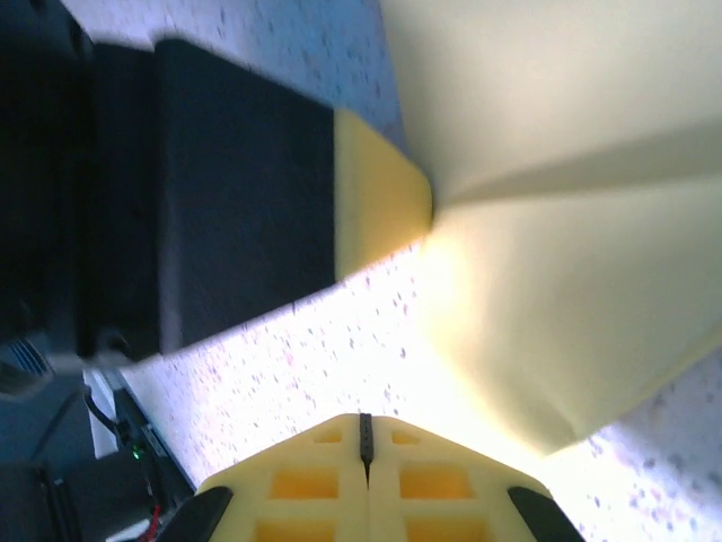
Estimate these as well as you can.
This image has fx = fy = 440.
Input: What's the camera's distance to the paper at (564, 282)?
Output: about 3.8 inches
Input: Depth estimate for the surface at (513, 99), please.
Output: about 3.8 inches
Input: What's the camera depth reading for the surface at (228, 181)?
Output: about 3.2 inches
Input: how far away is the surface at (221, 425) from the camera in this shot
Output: about 10.3 inches
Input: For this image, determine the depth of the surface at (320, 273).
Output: about 3.5 inches
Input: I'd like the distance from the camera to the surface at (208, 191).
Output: about 3.1 inches
